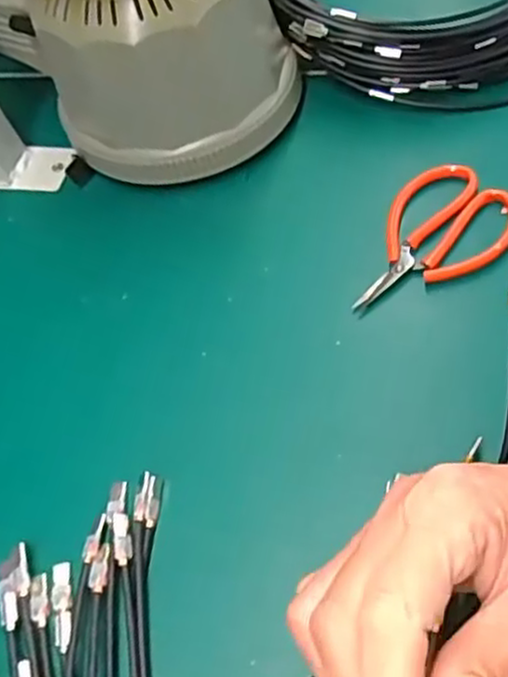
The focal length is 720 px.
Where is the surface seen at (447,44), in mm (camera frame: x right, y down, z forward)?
(126, -191, 442)

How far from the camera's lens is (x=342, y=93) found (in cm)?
49.1

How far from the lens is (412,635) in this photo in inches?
7.28

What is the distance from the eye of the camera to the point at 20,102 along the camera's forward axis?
1.955ft

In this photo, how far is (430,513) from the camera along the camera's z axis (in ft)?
0.662

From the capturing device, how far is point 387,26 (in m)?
0.438

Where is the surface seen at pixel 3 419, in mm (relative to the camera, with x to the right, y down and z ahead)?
(-138, 43, 446)

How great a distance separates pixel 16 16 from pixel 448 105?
0.906 ft

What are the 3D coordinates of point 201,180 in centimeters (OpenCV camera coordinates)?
(-3.2, -10.5, 47.9)

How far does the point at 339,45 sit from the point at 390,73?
0.038m

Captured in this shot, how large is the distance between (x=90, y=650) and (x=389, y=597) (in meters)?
0.205

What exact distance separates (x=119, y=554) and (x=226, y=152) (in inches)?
9.71

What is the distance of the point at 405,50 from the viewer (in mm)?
446

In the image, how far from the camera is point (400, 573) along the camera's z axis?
0.634 feet

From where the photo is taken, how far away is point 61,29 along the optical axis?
16.25 inches

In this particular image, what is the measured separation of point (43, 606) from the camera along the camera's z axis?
0.366 m
